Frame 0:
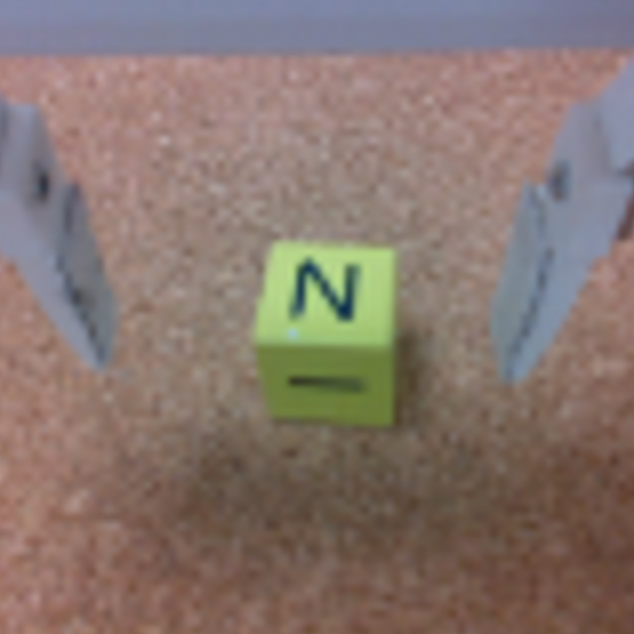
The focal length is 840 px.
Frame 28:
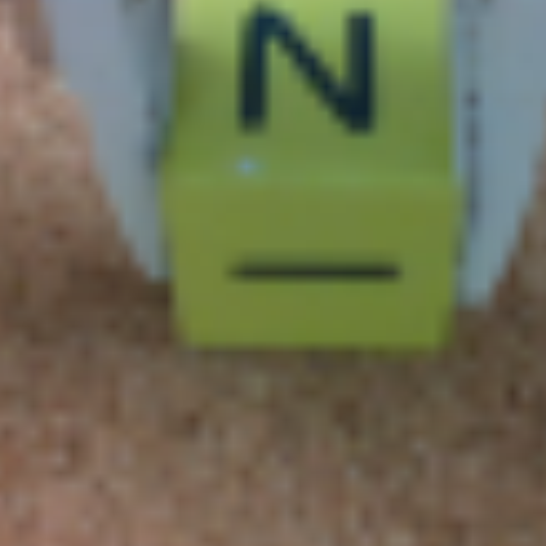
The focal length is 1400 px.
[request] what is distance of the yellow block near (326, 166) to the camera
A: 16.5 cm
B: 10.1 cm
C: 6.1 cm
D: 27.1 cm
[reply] A
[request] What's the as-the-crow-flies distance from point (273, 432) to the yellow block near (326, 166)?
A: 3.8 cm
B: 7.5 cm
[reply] A
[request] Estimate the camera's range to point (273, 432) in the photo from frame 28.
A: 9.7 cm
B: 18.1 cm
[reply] B
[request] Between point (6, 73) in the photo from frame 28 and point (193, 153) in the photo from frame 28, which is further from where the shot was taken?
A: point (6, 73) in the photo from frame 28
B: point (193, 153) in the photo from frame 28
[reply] A
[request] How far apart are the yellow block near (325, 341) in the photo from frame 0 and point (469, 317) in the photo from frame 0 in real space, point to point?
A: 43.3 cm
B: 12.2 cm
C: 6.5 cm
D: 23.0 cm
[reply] C
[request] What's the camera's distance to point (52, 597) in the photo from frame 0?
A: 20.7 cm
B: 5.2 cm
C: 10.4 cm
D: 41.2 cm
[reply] A
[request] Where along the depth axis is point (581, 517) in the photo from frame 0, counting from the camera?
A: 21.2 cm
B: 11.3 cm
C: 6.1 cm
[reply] A
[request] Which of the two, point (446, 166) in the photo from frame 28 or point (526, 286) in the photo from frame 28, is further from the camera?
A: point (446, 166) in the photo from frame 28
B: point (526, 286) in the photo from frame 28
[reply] B
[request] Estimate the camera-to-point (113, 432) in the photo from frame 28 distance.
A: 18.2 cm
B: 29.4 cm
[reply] A
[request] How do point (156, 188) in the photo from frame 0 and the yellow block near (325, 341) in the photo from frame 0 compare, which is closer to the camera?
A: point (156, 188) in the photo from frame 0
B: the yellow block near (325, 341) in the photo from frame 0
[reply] B
